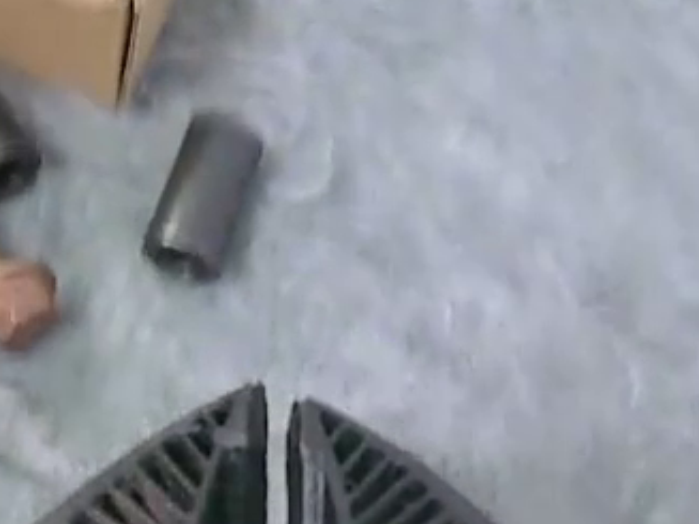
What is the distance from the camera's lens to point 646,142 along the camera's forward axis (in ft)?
0.84

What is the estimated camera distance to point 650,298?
0.23 metres

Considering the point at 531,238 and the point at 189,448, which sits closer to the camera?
the point at 189,448

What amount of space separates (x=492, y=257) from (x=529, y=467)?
0.165 feet

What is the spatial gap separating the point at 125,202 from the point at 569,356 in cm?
10.8

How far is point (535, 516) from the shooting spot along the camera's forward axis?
0.20 meters

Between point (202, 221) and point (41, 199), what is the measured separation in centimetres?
3.7

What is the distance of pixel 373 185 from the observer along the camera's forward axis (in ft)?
0.76

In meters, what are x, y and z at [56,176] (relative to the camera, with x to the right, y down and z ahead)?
(-0.065, -0.019, 0.215)

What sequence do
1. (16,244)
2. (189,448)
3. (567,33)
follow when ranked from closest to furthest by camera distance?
(189,448), (16,244), (567,33)

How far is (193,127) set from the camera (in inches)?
8.44

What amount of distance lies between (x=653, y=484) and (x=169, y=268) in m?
0.12

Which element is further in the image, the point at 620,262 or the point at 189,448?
the point at 620,262

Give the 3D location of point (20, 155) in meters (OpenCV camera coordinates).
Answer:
(-0.069, -0.022, 0.202)

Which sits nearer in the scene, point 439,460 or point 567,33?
point 439,460

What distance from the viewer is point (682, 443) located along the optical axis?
219 millimetres

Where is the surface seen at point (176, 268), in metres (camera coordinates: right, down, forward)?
(-0.038, 0.001, 0.212)

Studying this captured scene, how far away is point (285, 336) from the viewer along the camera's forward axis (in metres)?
0.21

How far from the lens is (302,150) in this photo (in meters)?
0.23

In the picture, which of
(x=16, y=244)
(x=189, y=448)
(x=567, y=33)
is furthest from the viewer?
(x=567, y=33)

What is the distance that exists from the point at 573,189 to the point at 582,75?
0.04 m

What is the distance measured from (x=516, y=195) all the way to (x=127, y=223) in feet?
0.31

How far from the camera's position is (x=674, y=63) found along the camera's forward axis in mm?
271
